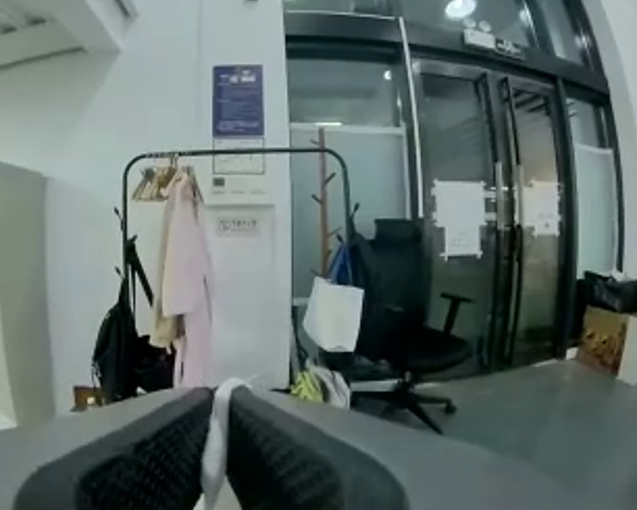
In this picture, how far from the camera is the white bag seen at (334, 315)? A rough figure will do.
I'd say 1.4 m.

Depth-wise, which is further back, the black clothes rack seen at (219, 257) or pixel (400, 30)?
That would be pixel (400, 30).

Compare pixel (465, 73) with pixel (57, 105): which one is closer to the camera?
Pixel (57, 105).

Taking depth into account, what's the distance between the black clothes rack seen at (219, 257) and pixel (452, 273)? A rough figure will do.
Looks like 1.8 m.

